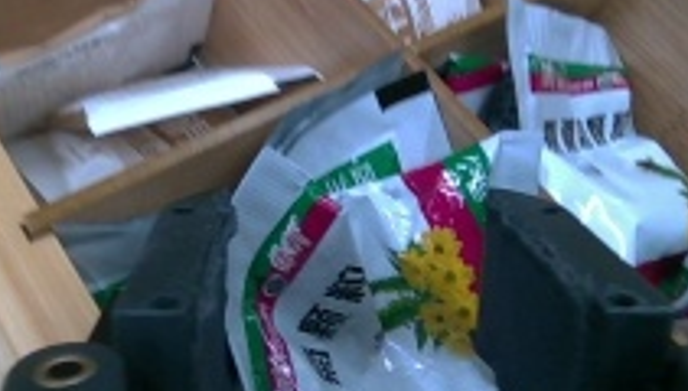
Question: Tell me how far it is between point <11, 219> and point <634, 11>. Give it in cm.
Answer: Just about 14.0 centimeters.

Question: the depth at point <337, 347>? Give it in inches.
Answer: Maybe 4.1 inches.

